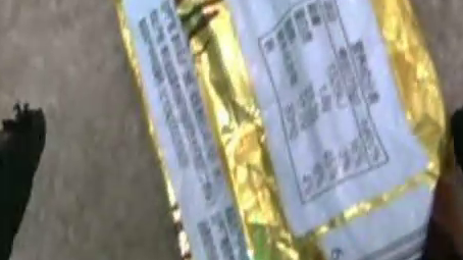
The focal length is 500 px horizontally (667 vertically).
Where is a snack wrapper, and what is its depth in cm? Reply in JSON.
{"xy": [278, 57], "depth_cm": 12.2}
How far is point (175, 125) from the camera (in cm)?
12.9
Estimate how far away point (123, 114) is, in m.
0.14
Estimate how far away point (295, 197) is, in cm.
11.6
